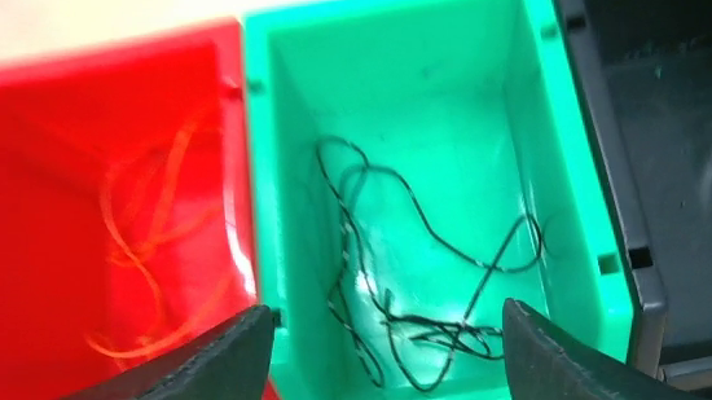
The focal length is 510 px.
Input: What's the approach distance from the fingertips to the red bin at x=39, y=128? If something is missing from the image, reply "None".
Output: Still 10.2cm.
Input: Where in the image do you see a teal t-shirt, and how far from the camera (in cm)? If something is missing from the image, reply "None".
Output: None
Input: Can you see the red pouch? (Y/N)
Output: N
